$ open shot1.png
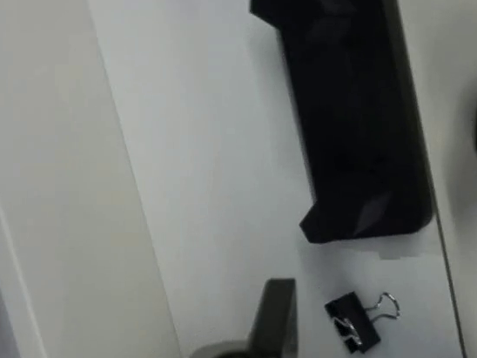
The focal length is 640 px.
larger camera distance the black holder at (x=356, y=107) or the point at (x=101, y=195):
The point at (x=101, y=195).
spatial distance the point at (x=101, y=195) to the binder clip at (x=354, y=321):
0.17 m.
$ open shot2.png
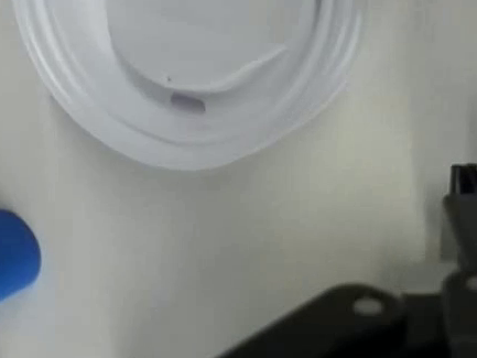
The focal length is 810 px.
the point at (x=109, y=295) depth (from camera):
0.27 m.
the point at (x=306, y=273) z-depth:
0.24 m.
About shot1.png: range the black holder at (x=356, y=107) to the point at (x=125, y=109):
0.17 m.
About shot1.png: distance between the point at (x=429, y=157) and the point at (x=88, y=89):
0.21 m.
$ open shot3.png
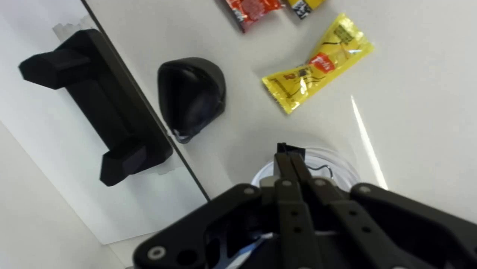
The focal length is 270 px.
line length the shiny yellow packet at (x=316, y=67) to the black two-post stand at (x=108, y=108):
0.19 m.
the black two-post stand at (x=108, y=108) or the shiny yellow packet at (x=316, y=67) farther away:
The black two-post stand.
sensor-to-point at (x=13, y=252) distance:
0.30 m.
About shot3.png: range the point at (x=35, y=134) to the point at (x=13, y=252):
0.13 m.
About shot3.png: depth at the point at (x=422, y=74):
0.19 m.
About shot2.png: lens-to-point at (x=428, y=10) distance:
0.20 m.
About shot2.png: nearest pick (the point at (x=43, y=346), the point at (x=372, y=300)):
The point at (x=372, y=300).
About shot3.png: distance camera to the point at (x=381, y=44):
0.19 m.
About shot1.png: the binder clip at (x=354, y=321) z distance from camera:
0.35 m.
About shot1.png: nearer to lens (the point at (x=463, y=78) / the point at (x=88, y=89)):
The point at (x=463, y=78).
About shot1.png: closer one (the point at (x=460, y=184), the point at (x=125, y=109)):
The point at (x=460, y=184).
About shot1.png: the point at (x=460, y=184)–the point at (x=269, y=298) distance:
0.20 m.
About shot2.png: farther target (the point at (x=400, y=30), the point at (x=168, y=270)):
The point at (x=168, y=270).
